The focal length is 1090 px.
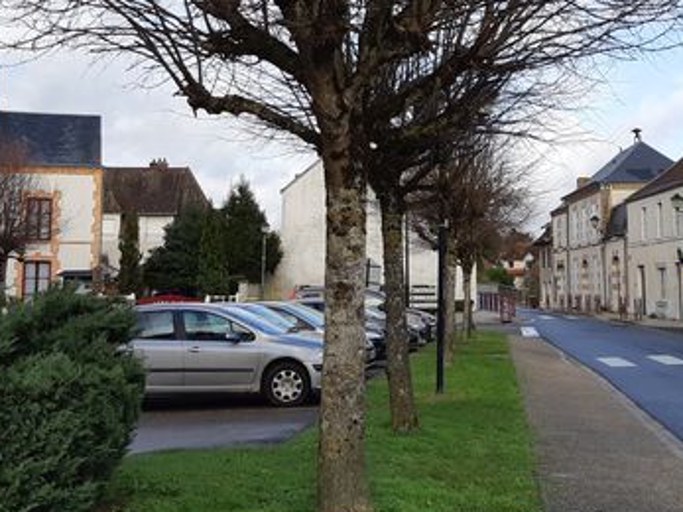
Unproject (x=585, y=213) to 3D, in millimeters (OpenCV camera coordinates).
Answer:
(16455, -2858, 73285)

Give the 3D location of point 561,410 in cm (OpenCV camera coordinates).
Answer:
(278, 193, 1393)

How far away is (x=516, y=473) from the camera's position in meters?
8.62

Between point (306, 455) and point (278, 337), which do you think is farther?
point (278, 337)

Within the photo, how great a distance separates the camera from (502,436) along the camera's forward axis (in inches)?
421

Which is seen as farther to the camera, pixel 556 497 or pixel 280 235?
pixel 280 235

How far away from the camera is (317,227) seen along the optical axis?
192ft

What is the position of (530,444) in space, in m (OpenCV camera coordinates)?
(1.81, 1.79, 10.62)

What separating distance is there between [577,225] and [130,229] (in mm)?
32459

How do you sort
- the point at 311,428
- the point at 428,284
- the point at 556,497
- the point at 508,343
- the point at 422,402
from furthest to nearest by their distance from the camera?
the point at 428,284
the point at 508,343
the point at 422,402
the point at 311,428
the point at 556,497

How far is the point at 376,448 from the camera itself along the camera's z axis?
9238 millimetres

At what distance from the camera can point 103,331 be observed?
21.4 feet

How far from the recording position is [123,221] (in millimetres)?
64563

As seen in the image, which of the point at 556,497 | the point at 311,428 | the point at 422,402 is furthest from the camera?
the point at 422,402

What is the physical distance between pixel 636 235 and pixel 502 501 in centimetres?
5201

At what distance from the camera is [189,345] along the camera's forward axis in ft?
48.1

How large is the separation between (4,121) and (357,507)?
4799 centimetres

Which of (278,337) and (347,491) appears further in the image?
(278,337)

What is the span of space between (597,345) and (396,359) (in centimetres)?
2052

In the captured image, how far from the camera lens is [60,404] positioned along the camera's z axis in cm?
573

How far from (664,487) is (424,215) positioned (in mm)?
18014

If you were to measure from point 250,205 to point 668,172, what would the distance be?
70.5ft

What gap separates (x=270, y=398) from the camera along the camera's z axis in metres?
14.8
